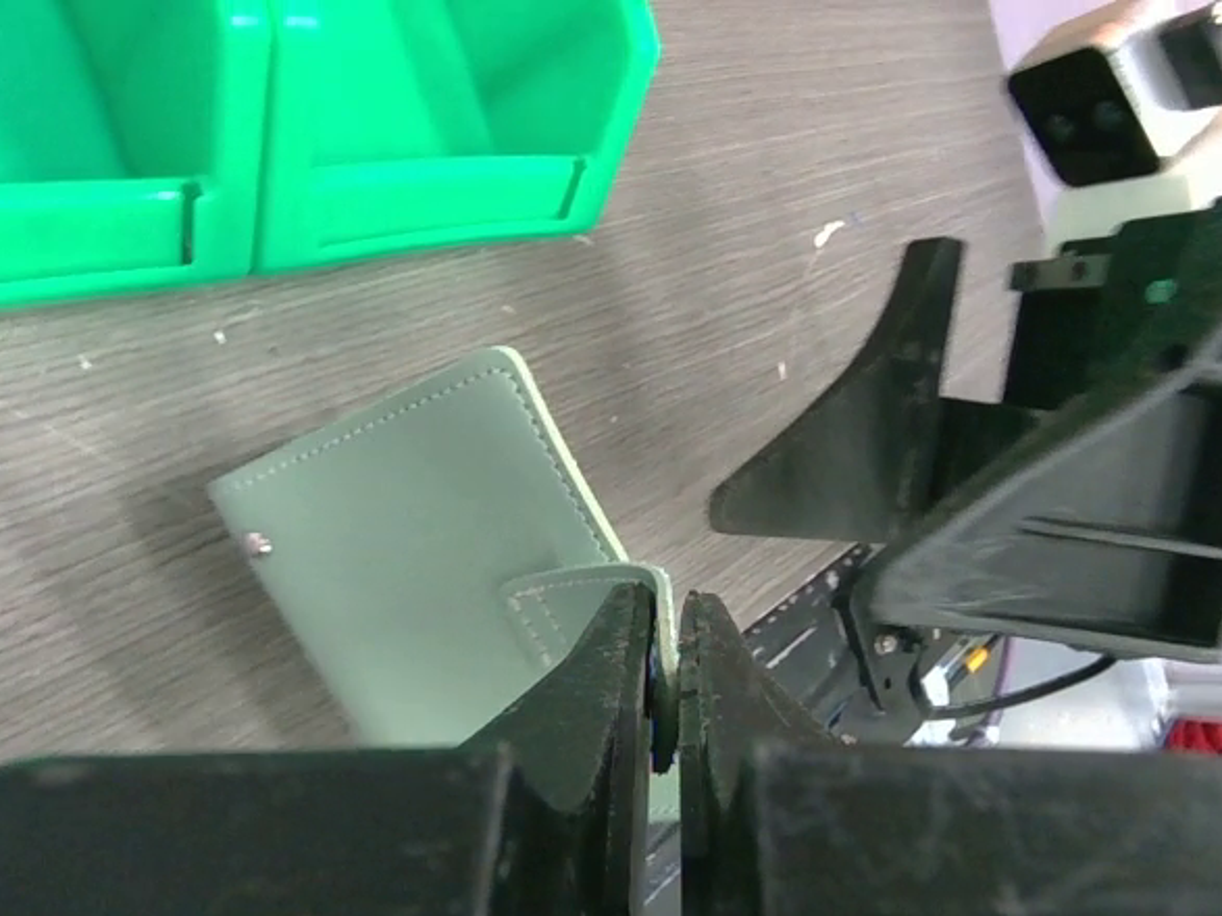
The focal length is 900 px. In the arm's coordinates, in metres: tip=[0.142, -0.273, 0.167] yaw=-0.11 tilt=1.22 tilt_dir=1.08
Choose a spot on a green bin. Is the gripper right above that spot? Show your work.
Green bin: pixel (456, 105)
Where the gripper would land: (522, 623)
Error right in the image ≈ 0.040 m (measured parallel to the ground, though from here the point appears left of the landing spot)
Error up in the image ≈ 0.183 m
Image right, in the arm's axes = (cos(yaw), sin(yaw)) = (cos(-0.11), sin(-0.11)) = (0.994, -0.110)
Image up, in the arm's axes = (-sin(yaw), cos(yaw)) = (0.110, 0.994)
Move = error right · image right + error up · image up = 0.040 · (0.994, -0.110) + 0.183 · (0.110, 0.994) = (0.060, 0.178) m
Goal = tip + move = (0.142, -0.273) + (0.060, 0.178) = (0.202, -0.095) m
Distance to move = √(0.060² + 0.178²) = 0.188 m
Lined up (within 0.02 m)? 0.188 ≥ 0.02, so no
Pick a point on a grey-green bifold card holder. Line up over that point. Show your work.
Grey-green bifold card holder: pixel (419, 529)
Where the gripper would land: (522, 623)
Error right in the image ≈ -0.015 m
Error up in the image ≈ 0.018 m
Image right, in the arm's axes = (cos(yaw), sin(yaw)) = (cos(-0.11), sin(-0.11)) = (0.994, -0.110)
Image up, in the arm's axes = (-sin(yaw), cos(yaw)) = (0.110, 0.994)
Move = error right · image right + error up · image up = -0.015 · (0.994, -0.110) + 0.018 · (0.110, 0.994) = (-0.013, 0.020) m
Goal = tip + move = (0.142, -0.273) + (-0.013, 0.020) = (0.129, -0.253) m
Distance to move = √((-0.013)² + 0.020²) = 0.024 m
Lined up before the move (within 0.02 m)? 0.024 ≥ 0.02, so no
